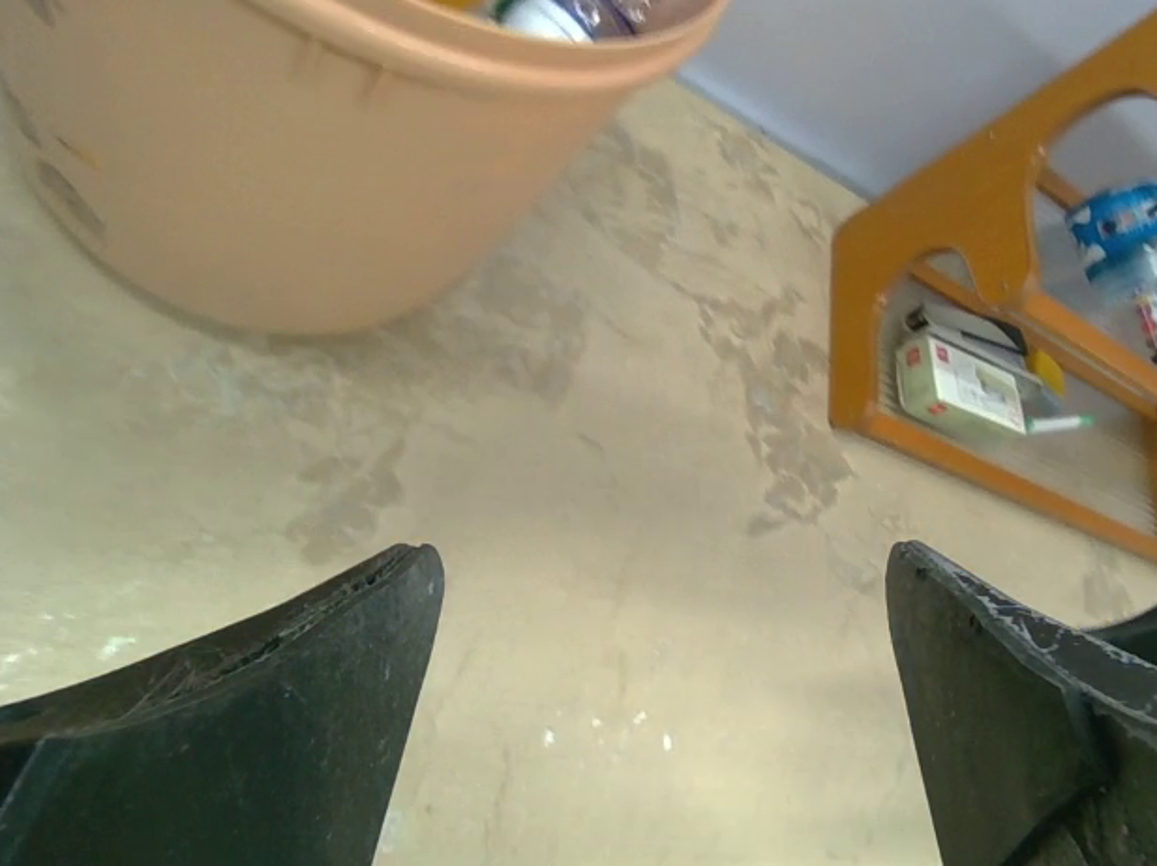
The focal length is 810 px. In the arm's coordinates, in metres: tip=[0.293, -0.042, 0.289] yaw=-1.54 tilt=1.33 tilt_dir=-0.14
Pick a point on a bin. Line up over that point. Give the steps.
Bin: at (295, 135)
Going straight down, the gripper lands at: (316, 694)
Error right in the image: about -0.072 m
Error up in the image: about 0.134 m
Image right, in the arm's axes = (cos(yaw), sin(yaw)) = (cos(-1.54), sin(-1.54)) = (0.031, -1.000)
Image up, in the arm's axes = (-sin(yaw), cos(yaw)) = (1.000, 0.031)
Move = error right * image right + error up * image up = -0.072 * (0.031, -1.000) + 0.134 * (1.000, 0.031) = (0.132, 0.076) m
Target = tip + move = (0.293, -0.042) + (0.132, 0.076) = (0.425, 0.034) m
Length of the move = sqrt(0.132^2 + 0.076^2) = 0.152 m
Lined up before the move (within 0.02 m)? 0.152 >= 0.02, so no
